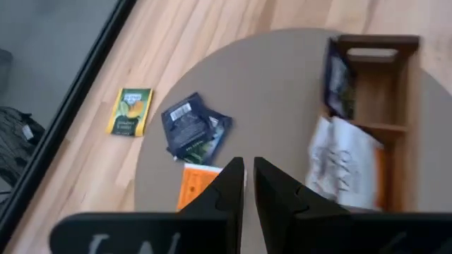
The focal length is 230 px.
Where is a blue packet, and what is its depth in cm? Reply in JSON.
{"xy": [191, 130], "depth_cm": 29.7}
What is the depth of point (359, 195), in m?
0.184
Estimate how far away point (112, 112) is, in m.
0.356
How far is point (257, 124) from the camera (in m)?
0.284
